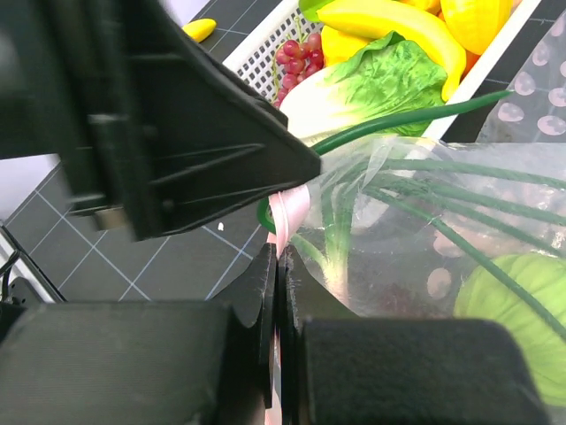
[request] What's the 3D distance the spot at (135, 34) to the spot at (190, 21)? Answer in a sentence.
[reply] The direct distance between the spot at (135, 34) and the spot at (190, 21) works out to 70.8 cm.
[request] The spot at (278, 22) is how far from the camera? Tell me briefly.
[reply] The spot at (278, 22) sits 42.2 cm from the camera.
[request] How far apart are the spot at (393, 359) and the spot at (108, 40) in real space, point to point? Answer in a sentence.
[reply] Taking depth into account, the spot at (393, 359) and the spot at (108, 40) are 10.2 cm apart.
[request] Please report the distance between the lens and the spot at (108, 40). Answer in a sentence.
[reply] The spot at (108, 40) lies at roughly 9.1 cm from the camera.
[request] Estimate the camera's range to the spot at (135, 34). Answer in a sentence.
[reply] In camera coordinates, the spot at (135, 34) has a depth of 9.7 cm.
